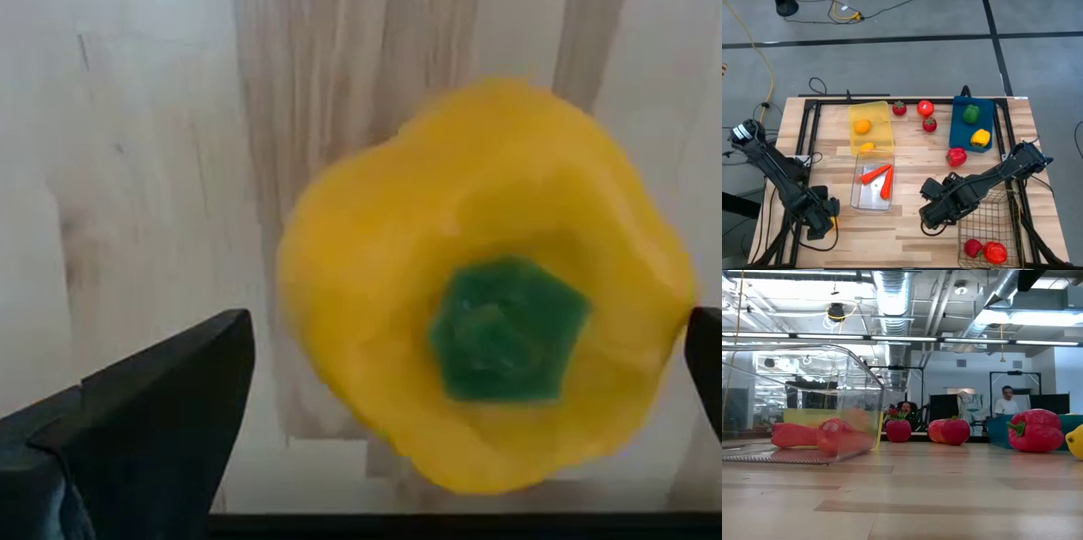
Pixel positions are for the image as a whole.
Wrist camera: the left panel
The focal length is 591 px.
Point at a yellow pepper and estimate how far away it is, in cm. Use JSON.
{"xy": [482, 283], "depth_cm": 10.8}
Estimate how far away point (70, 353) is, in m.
0.178
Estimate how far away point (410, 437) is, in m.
0.115
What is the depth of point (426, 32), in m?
0.157
